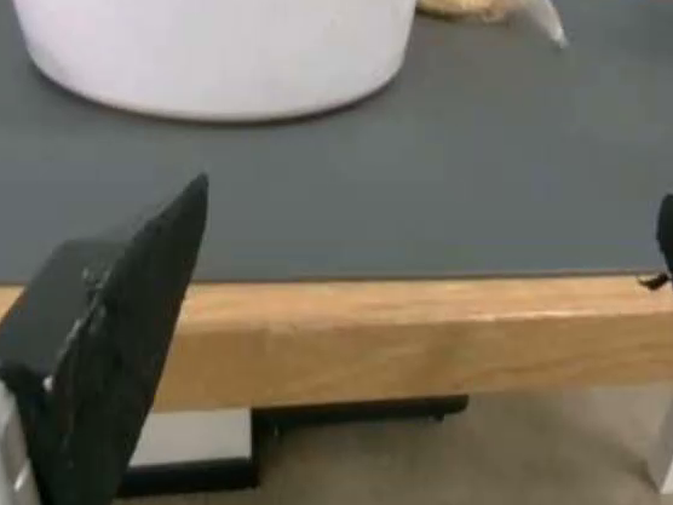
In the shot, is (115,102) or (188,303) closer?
(188,303)

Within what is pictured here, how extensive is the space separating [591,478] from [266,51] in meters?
1.142

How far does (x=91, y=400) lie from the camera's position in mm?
89

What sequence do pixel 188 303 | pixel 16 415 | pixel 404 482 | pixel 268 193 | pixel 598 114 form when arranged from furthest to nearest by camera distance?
1. pixel 404 482
2. pixel 598 114
3. pixel 268 193
4. pixel 188 303
5. pixel 16 415

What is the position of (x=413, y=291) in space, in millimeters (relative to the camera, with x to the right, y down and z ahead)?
(26, 10, 197)

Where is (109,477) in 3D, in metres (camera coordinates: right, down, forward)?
(-0.034, 0.026, 0.095)

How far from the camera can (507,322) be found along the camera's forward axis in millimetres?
195

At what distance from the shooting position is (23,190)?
0.219m

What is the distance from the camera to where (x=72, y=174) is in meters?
0.227

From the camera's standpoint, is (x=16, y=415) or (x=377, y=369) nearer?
(x=16, y=415)

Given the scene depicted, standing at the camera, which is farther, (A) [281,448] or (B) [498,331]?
(A) [281,448]

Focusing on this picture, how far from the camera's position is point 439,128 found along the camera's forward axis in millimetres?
282

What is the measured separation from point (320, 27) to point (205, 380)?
12.8cm

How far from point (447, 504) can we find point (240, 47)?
0.997 m

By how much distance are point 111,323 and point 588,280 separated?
0.168m

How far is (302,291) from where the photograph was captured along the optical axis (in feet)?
0.632

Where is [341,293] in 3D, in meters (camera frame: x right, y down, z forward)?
(0.002, 0.010, 0.193)

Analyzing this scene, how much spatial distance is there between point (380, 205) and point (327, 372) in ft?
0.190

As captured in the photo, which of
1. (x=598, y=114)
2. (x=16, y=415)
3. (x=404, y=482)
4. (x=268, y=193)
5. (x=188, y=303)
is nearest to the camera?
(x=16, y=415)

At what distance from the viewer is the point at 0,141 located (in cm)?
24.4

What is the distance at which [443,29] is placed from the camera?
1.304ft

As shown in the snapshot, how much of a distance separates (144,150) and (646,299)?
0.197 metres

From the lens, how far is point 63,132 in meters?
0.251
